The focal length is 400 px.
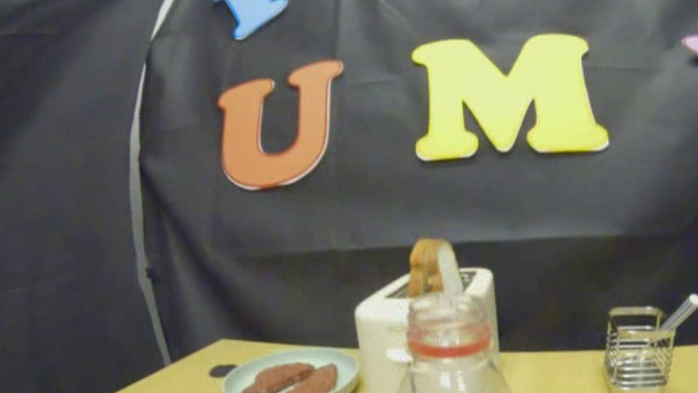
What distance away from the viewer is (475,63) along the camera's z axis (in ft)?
2.369

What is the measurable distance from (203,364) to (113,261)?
539 millimetres

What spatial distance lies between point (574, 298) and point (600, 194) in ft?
0.681

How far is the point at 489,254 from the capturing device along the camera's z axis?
63.5 centimetres

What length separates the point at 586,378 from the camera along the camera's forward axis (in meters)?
0.374

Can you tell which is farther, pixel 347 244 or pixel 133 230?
pixel 133 230

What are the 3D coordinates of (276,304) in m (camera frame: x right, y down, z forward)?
(-0.164, 0.257, 0.840)

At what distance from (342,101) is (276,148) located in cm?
18.9

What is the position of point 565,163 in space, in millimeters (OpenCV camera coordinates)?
(350, -80, 605)

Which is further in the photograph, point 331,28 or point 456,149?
point 331,28

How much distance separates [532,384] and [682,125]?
0.568 metres

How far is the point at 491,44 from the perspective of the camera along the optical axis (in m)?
0.717

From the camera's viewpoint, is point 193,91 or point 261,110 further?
point 193,91

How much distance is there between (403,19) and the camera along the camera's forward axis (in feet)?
2.706

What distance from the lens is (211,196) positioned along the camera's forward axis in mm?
985

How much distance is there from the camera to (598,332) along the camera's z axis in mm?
533

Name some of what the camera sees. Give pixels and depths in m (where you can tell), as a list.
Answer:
- wire basket (639, 352)
- white toaster (384, 344): 0.325 m
- clear bottle (452, 381)

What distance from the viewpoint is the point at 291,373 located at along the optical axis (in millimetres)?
502
